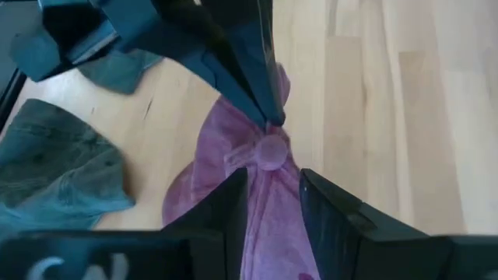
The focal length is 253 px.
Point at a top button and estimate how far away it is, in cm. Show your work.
Location: (270, 151)
Edge pixels: (270, 135), (270, 170)
Span in the image = 170 - 135 = 35 px
Physical span ≈ 1.8 cm
Depth = focal length * physical span / span in the image = 253 * 1.8 / 35 = 13.0 cm
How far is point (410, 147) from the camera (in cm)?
29.0
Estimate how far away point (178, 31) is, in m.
0.101
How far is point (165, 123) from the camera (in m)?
0.344
